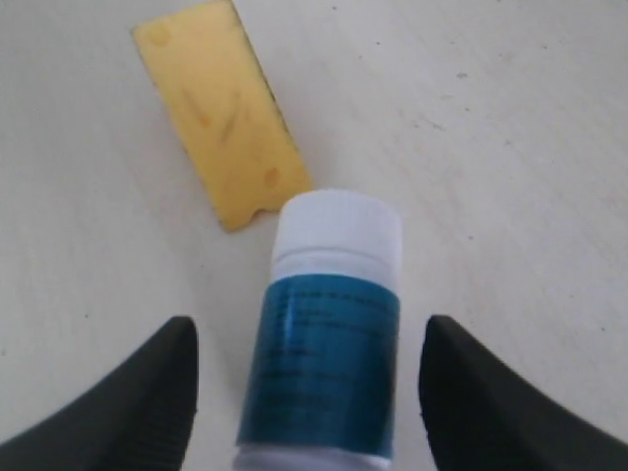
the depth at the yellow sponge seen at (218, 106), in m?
About 0.169 meters.
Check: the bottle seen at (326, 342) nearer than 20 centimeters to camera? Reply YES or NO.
YES.
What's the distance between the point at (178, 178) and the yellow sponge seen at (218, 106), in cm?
About 3.7 centimeters.
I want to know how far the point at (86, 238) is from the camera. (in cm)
About 18.2 centimeters.
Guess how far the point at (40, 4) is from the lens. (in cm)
About 24.4 centimeters.
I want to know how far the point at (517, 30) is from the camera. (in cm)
About 22.1 centimeters.
